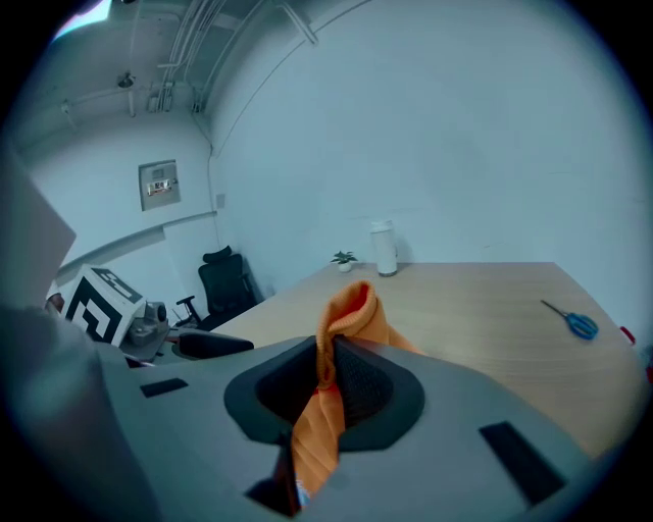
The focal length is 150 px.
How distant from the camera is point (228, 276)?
4.843 ft

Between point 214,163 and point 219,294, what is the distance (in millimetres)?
1551

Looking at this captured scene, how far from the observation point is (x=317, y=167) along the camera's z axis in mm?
703

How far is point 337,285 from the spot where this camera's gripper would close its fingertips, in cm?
45.6

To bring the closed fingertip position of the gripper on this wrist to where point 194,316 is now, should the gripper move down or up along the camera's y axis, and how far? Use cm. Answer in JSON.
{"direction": "down", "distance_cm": 43.3}

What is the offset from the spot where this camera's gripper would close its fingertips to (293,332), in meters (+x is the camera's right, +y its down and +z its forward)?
(-0.076, 0.121, 0.243)

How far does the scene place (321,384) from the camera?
0.320 ft

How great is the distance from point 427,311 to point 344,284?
29.9cm

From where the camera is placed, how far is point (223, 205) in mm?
1596

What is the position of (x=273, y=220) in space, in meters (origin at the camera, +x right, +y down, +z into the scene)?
(-0.388, -0.293, 1.067)

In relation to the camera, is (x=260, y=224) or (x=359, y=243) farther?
(x=260, y=224)

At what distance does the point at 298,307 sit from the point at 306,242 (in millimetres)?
531

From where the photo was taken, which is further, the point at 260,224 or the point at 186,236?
the point at 186,236

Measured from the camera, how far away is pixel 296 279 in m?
1.143

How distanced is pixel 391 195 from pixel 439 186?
0.178m

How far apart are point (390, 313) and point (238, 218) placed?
163.4cm

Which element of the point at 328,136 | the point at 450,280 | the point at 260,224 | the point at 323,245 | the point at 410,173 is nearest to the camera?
the point at 450,280

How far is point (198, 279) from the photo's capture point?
4.933 feet

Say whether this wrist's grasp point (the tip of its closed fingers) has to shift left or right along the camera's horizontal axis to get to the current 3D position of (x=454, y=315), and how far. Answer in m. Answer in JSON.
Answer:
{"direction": "right", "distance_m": 0.273}

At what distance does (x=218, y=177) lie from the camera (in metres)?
1.485

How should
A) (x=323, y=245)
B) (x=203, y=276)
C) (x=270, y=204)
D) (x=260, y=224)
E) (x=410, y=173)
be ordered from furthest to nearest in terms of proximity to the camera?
(x=203, y=276) → (x=260, y=224) → (x=270, y=204) → (x=323, y=245) → (x=410, y=173)

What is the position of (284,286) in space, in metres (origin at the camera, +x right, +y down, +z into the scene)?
(-0.373, 0.224, 1.290)

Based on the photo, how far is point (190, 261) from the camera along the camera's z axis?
143.6 cm

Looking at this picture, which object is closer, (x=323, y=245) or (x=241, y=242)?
(x=323, y=245)

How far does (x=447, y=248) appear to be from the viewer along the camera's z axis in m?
0.479

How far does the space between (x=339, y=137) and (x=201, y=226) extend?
181.0 cm

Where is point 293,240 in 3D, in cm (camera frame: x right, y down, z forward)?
(-22.7, -13.9, 100.6)
